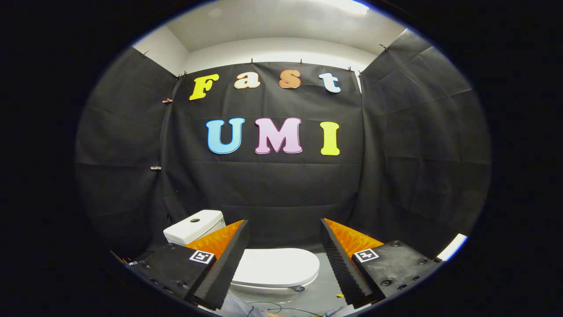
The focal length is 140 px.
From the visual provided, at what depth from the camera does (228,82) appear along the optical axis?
4.089 feet

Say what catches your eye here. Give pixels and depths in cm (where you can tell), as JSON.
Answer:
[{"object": "lid", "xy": [274, 266]}, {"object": "white tank", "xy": [193, 226], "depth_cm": 46.7}]

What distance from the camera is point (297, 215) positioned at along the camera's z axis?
1104 millimetres

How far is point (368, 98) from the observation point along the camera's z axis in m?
1.28

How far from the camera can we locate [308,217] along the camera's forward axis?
111.6cm

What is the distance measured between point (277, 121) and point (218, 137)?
51.2cm

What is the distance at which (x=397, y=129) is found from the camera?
898mm

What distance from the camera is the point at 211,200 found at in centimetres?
102.5

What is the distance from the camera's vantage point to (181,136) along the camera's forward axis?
3.393ft

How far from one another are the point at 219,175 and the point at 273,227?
25.56 inches

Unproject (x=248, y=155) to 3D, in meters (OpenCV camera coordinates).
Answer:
(-0.281, -0.080, 1.080)

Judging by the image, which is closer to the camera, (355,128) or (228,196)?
(228,196)

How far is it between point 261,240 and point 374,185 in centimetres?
112.9

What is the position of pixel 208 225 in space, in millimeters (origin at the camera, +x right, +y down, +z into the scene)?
(-341, 313, 523)

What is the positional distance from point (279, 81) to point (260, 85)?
212 millimetres

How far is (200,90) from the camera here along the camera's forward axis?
121.2 centimetres

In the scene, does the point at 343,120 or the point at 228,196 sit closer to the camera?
the point at 228,196
